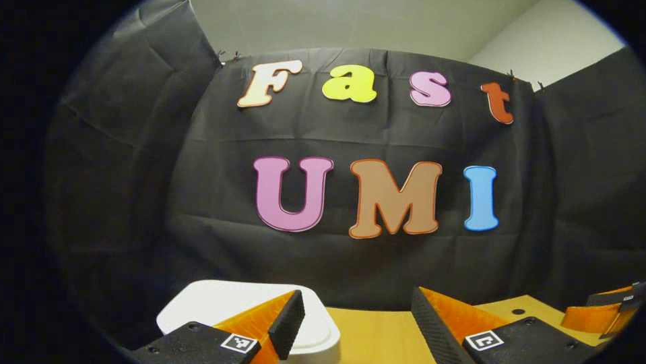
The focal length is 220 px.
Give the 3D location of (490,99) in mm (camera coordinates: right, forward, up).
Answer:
(712, 658, 434)

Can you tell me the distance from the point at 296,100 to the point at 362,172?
0.44 meters

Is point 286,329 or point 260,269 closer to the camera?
point 286,329

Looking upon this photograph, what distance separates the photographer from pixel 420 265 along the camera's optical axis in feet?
2.07

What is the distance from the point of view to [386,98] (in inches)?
29.84

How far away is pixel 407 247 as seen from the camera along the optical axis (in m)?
0.65

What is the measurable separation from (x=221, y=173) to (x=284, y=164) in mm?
274

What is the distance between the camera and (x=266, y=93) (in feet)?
2.77

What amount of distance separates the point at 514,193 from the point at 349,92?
798 millimetres

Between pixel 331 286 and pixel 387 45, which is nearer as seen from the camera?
pixel 331 286

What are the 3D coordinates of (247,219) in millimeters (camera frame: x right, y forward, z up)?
(-283, 745, -152)

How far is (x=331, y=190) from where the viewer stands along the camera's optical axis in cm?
71.0

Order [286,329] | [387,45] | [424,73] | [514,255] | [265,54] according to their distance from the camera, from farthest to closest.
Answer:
[387,45], [265,54], [424,73], [514,255], [286,329]

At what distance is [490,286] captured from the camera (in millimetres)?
528

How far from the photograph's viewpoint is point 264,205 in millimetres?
739

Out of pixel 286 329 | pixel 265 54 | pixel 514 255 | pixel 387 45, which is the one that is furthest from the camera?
pixel 387 45

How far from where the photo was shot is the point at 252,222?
29.19 inches

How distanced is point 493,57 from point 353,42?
4.398 feet

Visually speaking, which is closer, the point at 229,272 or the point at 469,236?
the point at 469,236

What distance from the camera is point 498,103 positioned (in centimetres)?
64.6

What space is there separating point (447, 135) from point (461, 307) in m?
0.74

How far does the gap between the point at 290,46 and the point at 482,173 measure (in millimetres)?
2259

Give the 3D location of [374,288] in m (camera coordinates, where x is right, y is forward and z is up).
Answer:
(0.169, 0.656, -0.430)
